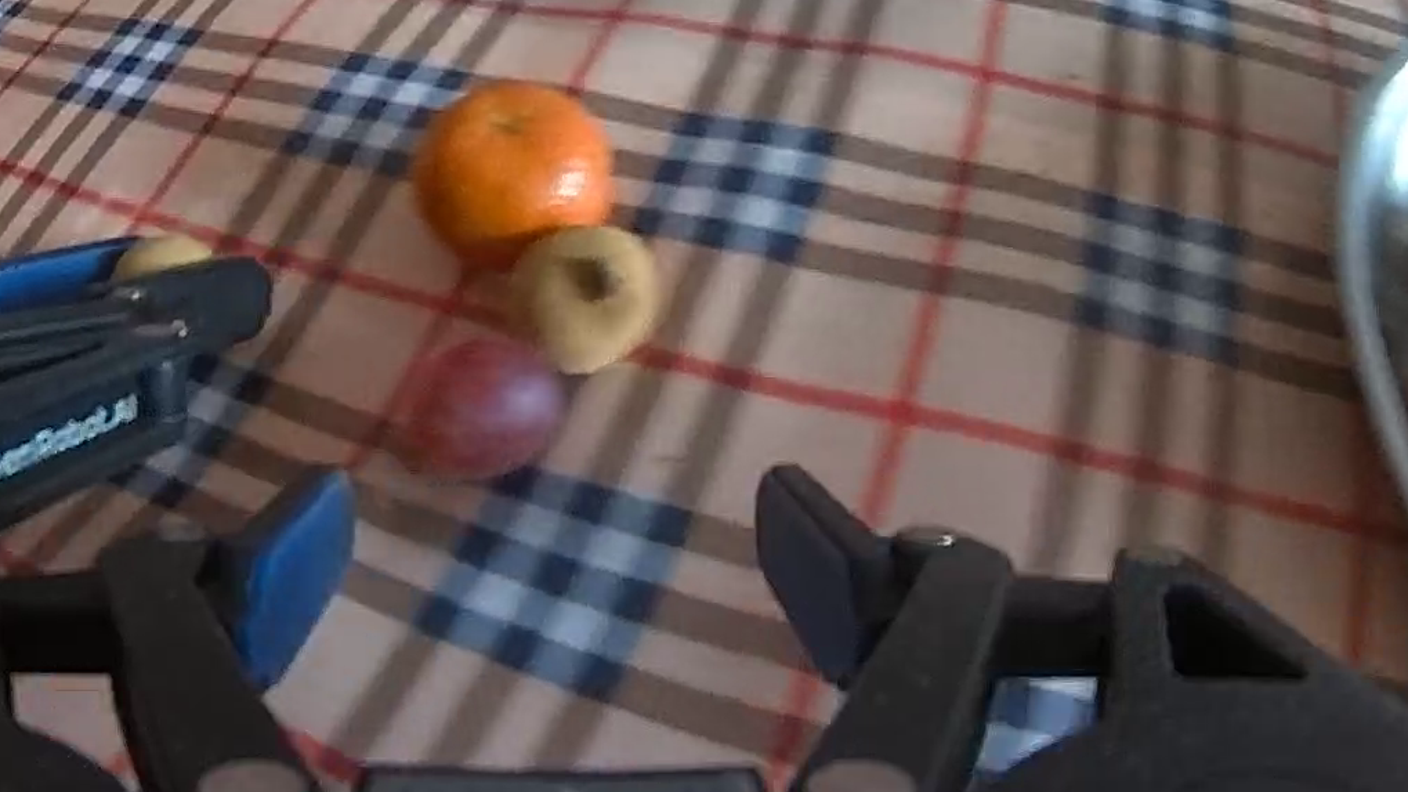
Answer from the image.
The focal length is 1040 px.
Q1. Suppose the picture is rotated 270 degrees clockwise. Is the red fruit @ (487,408) then in the top or bottom half?
A1. bottom

Q2. If the red fruit @ (487,408) were slid straight up to the top edge of the photo, would it still be in the left half?
A2. yes

